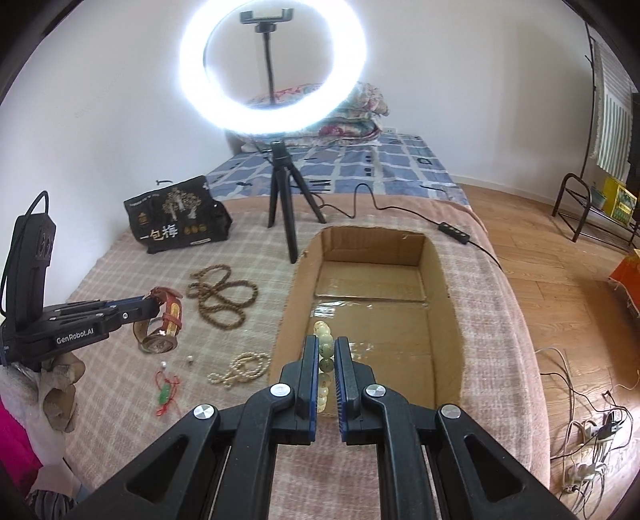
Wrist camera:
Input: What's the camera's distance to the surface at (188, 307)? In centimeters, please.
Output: Estimated at 35.2 centimeters.
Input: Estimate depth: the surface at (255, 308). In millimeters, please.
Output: Close to 343 millimeters.
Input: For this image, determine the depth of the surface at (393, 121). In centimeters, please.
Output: Roughly 130.1 centimeters.
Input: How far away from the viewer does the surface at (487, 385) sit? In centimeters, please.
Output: Depth: 22.2 centimeters.
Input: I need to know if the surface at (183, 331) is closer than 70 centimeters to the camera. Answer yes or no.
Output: Yes
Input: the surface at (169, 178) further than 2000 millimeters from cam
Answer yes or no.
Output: No
